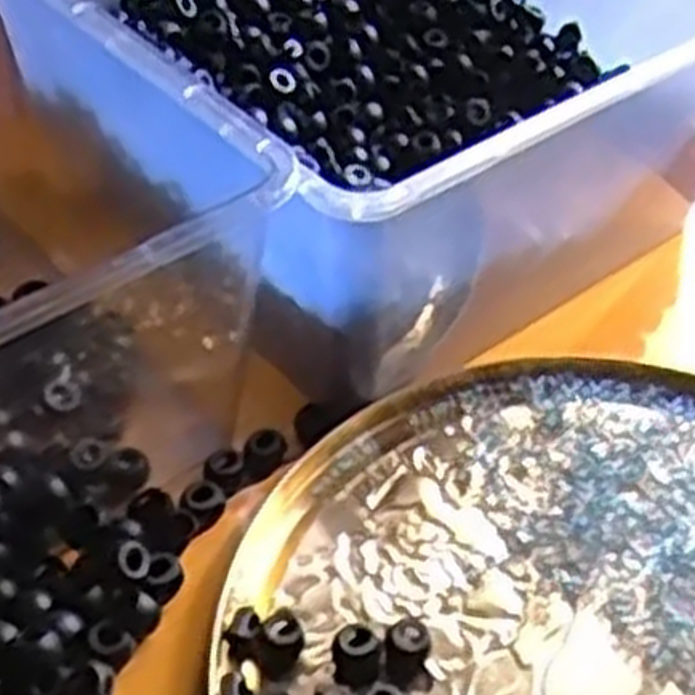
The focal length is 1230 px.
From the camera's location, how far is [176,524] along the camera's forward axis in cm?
48.0

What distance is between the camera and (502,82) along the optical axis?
0.69m

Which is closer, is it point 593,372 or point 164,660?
point 164,660

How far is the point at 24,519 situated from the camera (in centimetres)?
48.6

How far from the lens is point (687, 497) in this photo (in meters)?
0.50

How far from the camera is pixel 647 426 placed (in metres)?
0.53

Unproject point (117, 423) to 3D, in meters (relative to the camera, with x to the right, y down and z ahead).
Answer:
(-0.095, 0.031, 0.521)

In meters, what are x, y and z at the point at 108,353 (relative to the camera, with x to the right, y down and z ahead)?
(-0.103, 0.002, 0.540)

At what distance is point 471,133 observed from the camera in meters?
0.65

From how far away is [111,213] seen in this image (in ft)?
1.98

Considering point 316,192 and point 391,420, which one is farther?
point 391,420

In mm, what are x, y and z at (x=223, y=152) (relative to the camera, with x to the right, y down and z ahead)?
(-46, -72, 457)

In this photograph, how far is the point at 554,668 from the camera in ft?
1.49

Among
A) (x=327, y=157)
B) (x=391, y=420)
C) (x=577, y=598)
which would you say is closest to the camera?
(x=577, y=598)

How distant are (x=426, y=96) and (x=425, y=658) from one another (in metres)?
0.33

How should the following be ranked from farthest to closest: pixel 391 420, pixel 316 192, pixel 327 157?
pixel 327 157 → pixel 391 420 → pixel 316 192

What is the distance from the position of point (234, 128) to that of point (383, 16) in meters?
0.26

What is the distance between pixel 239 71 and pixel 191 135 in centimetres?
18.0

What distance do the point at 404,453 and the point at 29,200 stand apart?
0.24m

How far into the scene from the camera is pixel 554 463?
517 millimetres

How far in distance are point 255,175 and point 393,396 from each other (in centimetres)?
14.3

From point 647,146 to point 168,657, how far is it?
1.038ft

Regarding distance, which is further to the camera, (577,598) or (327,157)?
(327,157)
